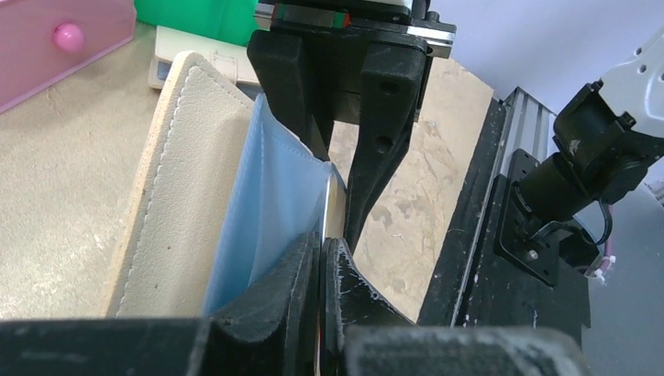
Comparing the spot at pixel (x=342, y=295) with the spot at pixel (x=558, y=268), the object at greater depth is the spot at pixel (x=558, y=268).
From the viewpoint of this photo, the spot at pixel (x=155, y=254) is 4.2in away.
The photo places the spot at pixel (x=95, y=87) at a depth of 11.8in.
The spot at pixel (x=181, y=124) sits 4.3in from the camera.
The distance between the lens and the spot at pixel (x=111, y=254) is 9.2in.
From the lens, the spot at pixel (x=188, y=31) is about 14.4in away.
The spot at pixel (x=342, y=295) and the spot at pixel (x=111, y=254) are 7.7in apart.
